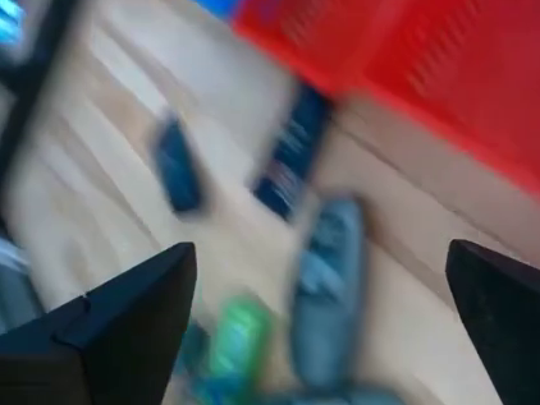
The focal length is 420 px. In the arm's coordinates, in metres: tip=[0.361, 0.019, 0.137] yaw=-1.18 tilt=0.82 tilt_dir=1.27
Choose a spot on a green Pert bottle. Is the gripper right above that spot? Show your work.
Green Pert bottle: at (238, 348)
Where the gripper would land: (485, 256)
Error right in the image ≈ -0.151 m
Error up in the image ≈ -0.063 m
Image right, in the arm's axes = (cos(yaw), sin(yaw)) = (cos(-1.18), sin(-1.18)) = (0.381, -0.925)
Image up, in the arm's axes = (-sin(yaw), cos(yaw)) = (0.925, 0.381)
Move = error right × image right + error up × image up = -0.151 × (0.381, -0.925) + (-0.063) × (0.925, 0.381) = (-0.116, 0.116) m
Goal = tip + move = (0.361, 0.019) + (-0.116, 0.116) = (0.245, 0.135) m
Distance to move = √((-0.116)² + 0.116²) = 0.164 m
Lined up (within 0.02 m)? 0.164 ≥ 0.02, so no
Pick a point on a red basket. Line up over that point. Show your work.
Red basket: at (526, 49)
Where the gripper would land: (485, 256)
Error right in the image ≈ 0.026 m
Error up in the image ≈ 0.108 m
Image right, in the arm's axes = (cos(yaw), sin(yaw)) = (cos(-1.18), sin(-1.18)) = (0.381, -0.925)
Image up, in the arm's axes = (-sin(yaw), cos(yaw)) = (0.925, 0.381)
Move = error right × image right + error up × image up = 0.026 × (0.381, -0.925) + 0.108 × (0.925, 0.381) = (0.110, 0.017) m
Goal = tip + move = (0.361, 0.019) + (0.110, 0.017) = (0.471, 0.036) m
Distance to move = √(0.110² + 0.017²) = 0.111 m
Lined up before moving (within 0.02 m)? 0.111 ≥ 0.02, so no
